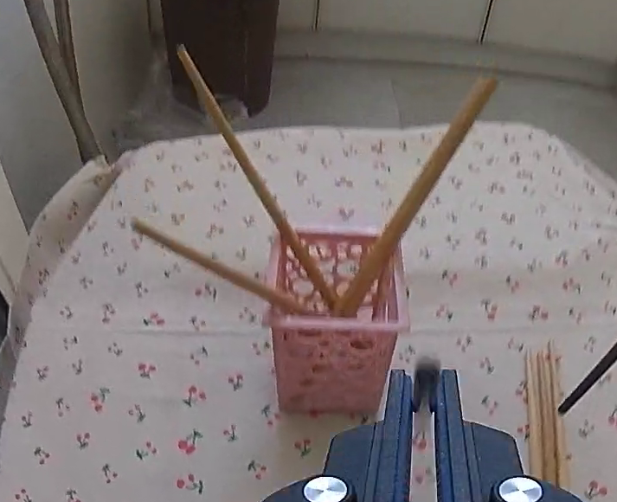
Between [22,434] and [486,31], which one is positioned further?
[486,31]

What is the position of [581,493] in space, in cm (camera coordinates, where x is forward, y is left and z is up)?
(29.3, -17.4, -16.4)

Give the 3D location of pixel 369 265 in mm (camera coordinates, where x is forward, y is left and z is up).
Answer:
(314, -36, -8)

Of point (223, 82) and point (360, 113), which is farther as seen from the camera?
point (360, 113)

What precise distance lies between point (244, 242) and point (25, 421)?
23.1 cm

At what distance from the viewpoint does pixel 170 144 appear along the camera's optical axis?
0.559 meters

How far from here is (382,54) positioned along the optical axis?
1.236m

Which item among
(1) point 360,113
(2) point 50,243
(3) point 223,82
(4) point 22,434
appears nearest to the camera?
(4) point 22,434

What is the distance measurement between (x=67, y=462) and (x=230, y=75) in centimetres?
79.9

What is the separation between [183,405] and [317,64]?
3.443 feet

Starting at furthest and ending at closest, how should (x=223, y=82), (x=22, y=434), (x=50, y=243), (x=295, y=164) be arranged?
(x=223, y=82) > (x=295, y=164) > (x=50, y=243) > (x=22, y=434)

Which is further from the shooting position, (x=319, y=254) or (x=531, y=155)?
(x=531, y=155)

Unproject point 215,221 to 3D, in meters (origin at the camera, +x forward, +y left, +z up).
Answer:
(0.469, 0.083, 0.026)

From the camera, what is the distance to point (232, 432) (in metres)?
0.336

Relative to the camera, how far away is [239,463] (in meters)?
0.321

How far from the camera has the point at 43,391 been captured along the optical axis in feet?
1.143

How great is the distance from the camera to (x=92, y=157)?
0.574 m

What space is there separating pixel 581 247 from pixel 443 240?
0.133 m

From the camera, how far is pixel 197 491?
1.003 ft

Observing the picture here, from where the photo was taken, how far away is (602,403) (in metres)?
0.342

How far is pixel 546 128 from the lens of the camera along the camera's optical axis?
43.27 inches

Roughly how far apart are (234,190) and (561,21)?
106.5cm

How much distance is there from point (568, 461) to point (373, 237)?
0.204 m
